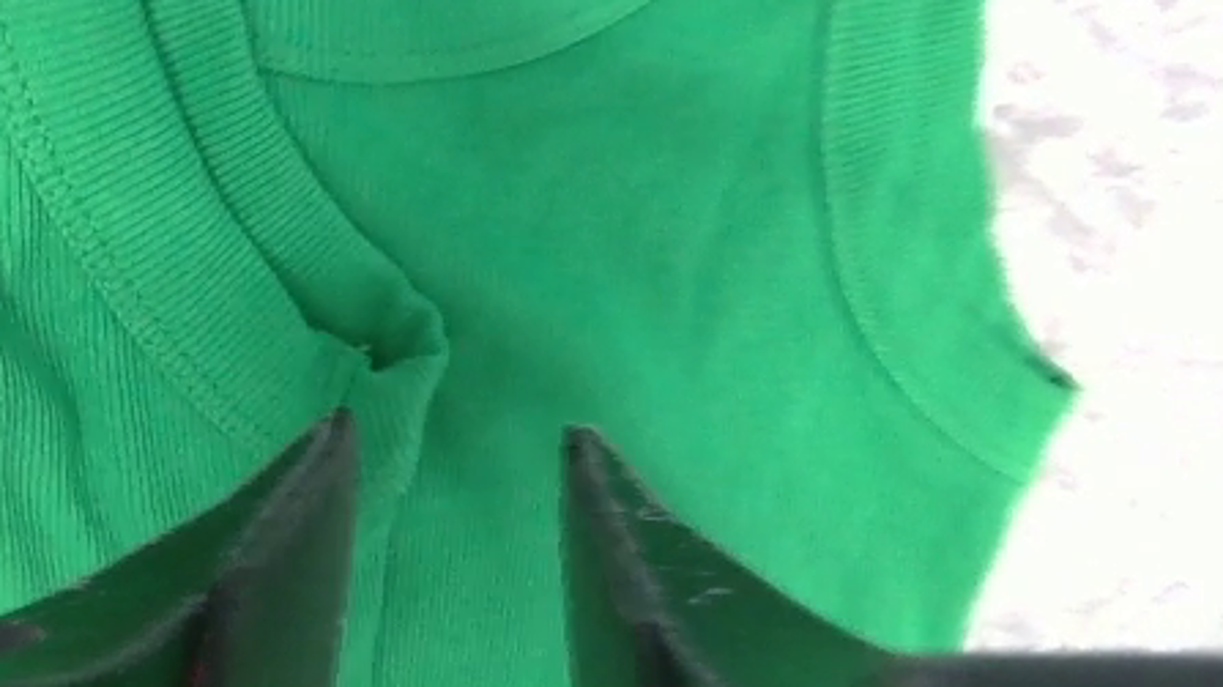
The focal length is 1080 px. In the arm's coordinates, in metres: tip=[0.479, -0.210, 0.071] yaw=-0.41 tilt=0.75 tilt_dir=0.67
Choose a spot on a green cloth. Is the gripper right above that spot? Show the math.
Green cloth: pixel (458, 45)
Spot straight below the gripper: (371, 369)
Gap right in the picture ≈ 0.017 m
Gap up in the picture ≈ 0.056 m
Picture right, in the arm's axes = (cos(yaw), sin(yaw)) = (cos(-0.41), sin(-0.41)) = (0.917, -0.399)
Picture up, in the arm's axes = (-sin(yaw), cos(yaw)) = (0.399, 0.917)
Move = gap right * picture right + gap up * picture up = 0.017 * (0.917, -0.399) + 0.056 * (0.399, 0.917) = (0.038, 0.045) m
New position = tip + move = (0.479, -0.210) + (0.038, 0.045) = (0.517, -0.165) m
Distance to move = sqrt(0.038^2 + 0.045^2) = 0.059 m
Lined up (within 0.02 m)? 0.059 >= 0.02, so no
